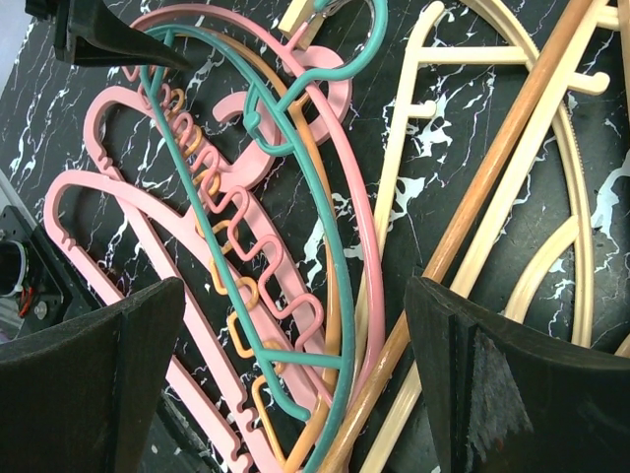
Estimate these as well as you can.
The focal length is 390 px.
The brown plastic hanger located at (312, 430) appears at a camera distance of 0.226 meters.
